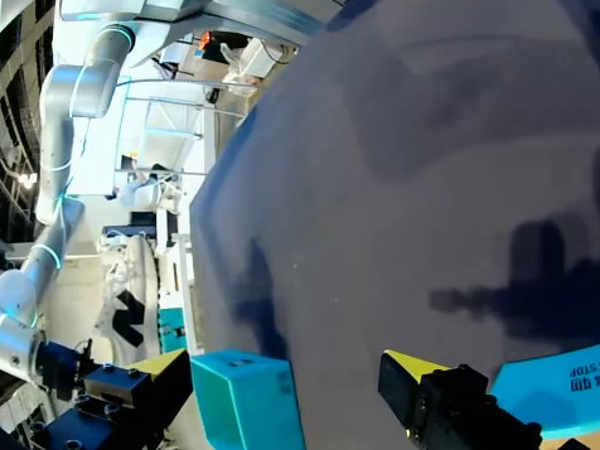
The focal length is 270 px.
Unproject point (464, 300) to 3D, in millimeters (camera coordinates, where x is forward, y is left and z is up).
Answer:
(252, -188, -80)

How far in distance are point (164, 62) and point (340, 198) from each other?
3.19 metres

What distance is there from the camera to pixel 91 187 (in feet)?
5.27

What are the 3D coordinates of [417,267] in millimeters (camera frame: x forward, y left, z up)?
(307, -147, -50)

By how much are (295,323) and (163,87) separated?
384.8cm

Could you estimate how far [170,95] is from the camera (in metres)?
3.23

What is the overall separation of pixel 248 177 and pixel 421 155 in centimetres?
47.2

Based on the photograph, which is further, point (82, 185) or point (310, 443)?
point (82, 185)

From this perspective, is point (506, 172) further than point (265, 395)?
No

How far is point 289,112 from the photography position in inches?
21.44

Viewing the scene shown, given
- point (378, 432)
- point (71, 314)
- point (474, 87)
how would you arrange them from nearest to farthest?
point (474, 87), point (378, 432), point (71, 314)

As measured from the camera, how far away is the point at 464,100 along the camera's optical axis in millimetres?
254

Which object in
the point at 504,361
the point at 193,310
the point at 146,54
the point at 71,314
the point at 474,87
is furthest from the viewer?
the point at 71,314

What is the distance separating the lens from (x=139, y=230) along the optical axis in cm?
374.4

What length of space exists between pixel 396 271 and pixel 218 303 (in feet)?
2.21

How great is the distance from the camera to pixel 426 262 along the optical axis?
29.8 cm

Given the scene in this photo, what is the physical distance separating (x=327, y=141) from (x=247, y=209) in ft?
1.02

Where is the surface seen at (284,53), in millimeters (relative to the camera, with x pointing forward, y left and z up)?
(2059, 119, 1566)

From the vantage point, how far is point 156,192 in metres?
3.69

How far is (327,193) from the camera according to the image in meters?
0.45

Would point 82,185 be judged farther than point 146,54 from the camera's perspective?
Yes

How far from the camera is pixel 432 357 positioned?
272 millimetres

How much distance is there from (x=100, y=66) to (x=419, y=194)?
0.66m
